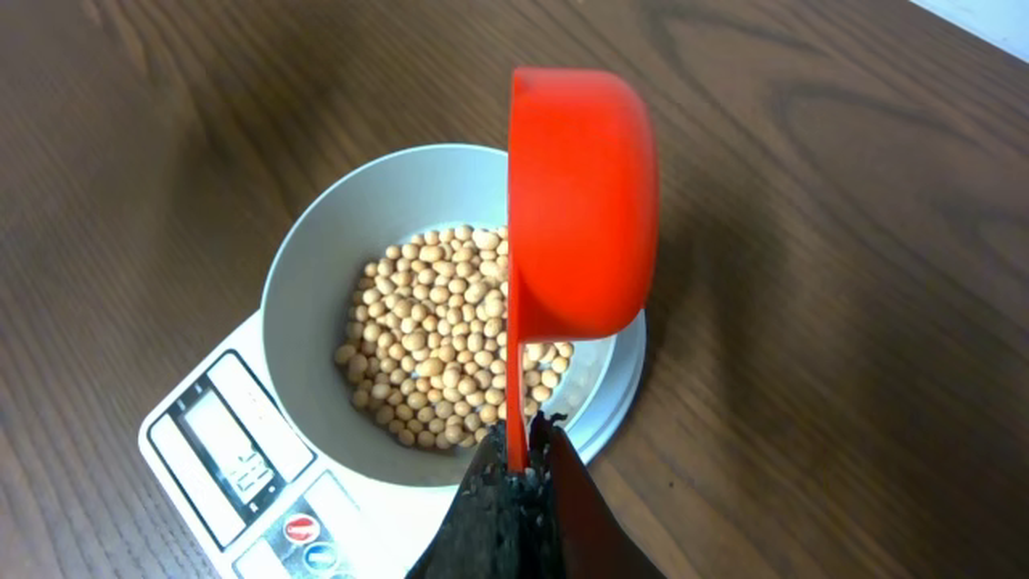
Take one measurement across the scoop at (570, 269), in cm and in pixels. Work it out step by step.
Physical size ≈ 2.8 cm
Opposite edges: (510, 269), (652, 270)
Apparent size = √((652 − 510)² + (270 − 269)²) = 142 px
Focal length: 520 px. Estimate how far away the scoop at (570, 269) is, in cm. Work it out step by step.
Depth = focal length × physical size ÷ apparent size = 520 × 2.8 ÷ 142 = 10.3 cm
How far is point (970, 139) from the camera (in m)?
0.274
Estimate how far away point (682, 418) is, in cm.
23.6
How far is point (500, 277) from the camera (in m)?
0.215
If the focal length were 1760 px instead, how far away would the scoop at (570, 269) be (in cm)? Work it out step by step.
Depth = focal length × physical size ÷ apparent size = 1760 × 2.8 ÷ 142 = 34.7 cm
